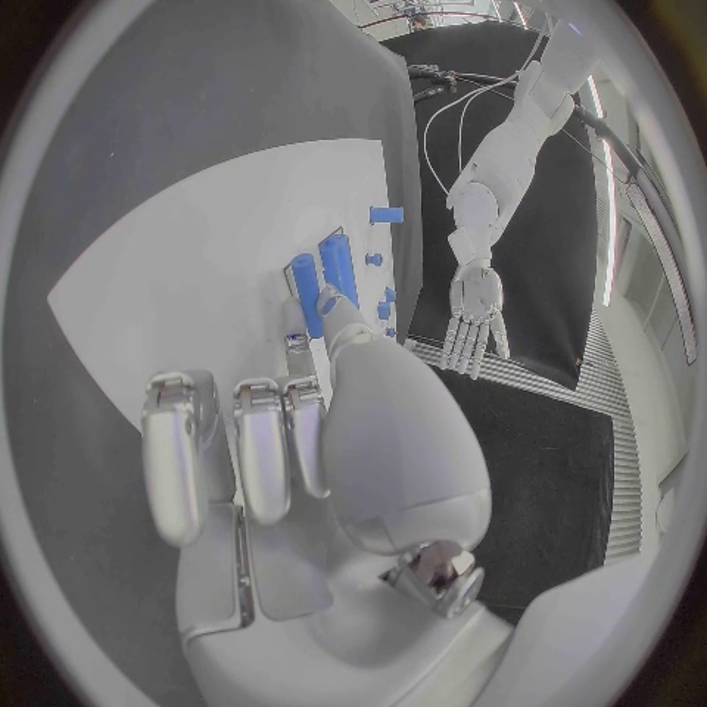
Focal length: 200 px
I want to know how far the spot at x=187, y=211 is from the camera. Give it in centimetres. Somewhere near 7.6 cm.
Which is closer: the spot at x=239, y=282, the long blue block located at x=339, y=265? That's the spot at x=239, y=282.
From the spot at x=264, y=255, how far is the long blue block located at x=339, y=265 (centimetres)? About 6.1 cm.
What's the extra depth of the spot at x=507, y=480 beyond the spot at x=264, y=255 (centimetres)? 49.5 cm farther.
From the camera's point of view, is the spot at x=368, y=299 or the spot at x=273, y=339 farther away? Looks like the spot at x=368, y=299.
